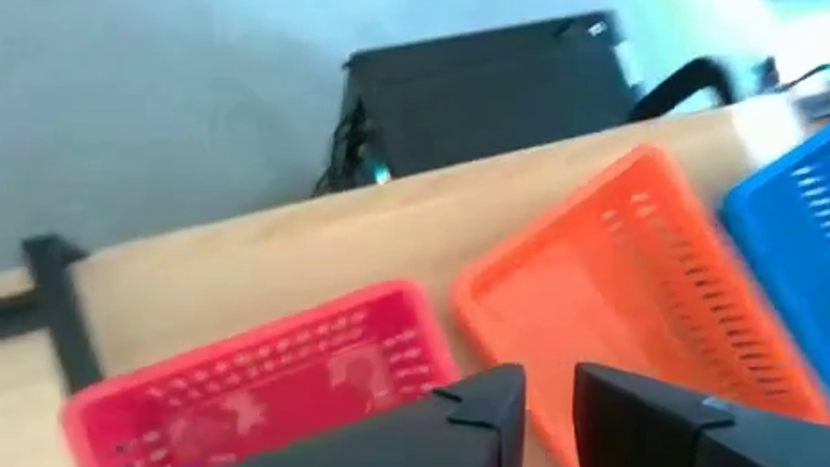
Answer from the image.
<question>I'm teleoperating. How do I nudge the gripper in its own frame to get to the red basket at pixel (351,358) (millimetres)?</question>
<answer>Using the gripper's own axes, the move from the fingertips to the red basket at pixel (351,358) is 70 mm to the left, 53 mm down and 122 mm forward.</answer>
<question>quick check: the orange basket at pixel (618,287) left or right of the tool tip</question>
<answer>For the orange basket at pixel (618,287), it's right.</answer>
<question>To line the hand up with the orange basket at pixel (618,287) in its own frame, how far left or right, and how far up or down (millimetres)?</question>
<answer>You'd move 51 mm to the right and 39 mm down.</answer>
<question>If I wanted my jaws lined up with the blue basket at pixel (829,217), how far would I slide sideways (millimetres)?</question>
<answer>About 185 mm to the right, I think.</answer>
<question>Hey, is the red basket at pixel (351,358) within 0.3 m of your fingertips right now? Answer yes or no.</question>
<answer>Yes.</answer>
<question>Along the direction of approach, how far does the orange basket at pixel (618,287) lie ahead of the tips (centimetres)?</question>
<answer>Roughly 17.5 cm ahead of the tips.</answer>
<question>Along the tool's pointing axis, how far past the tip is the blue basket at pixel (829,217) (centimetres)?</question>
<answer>Looks like 23.5 cm.</answer>
